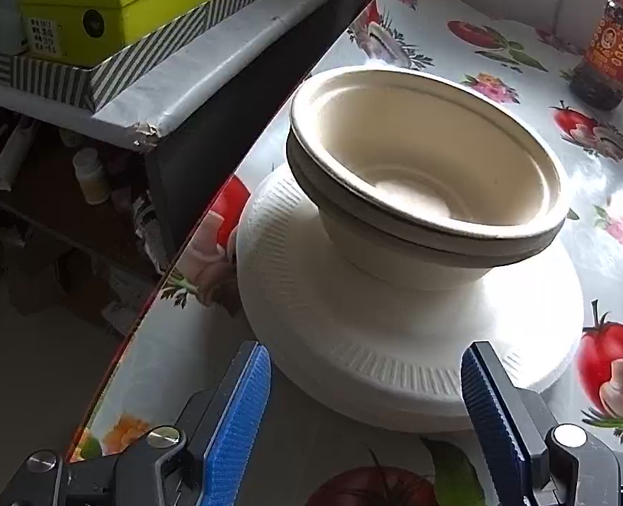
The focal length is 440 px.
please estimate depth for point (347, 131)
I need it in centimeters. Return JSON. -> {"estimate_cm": 21.5}
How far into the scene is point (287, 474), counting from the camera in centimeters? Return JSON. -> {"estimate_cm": 16.4}
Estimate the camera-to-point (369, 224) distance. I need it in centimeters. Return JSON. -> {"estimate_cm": 14.7}
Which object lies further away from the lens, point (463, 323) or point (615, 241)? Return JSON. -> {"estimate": "point (615, 241)"}
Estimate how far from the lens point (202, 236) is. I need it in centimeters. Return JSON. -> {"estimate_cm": 21.3}
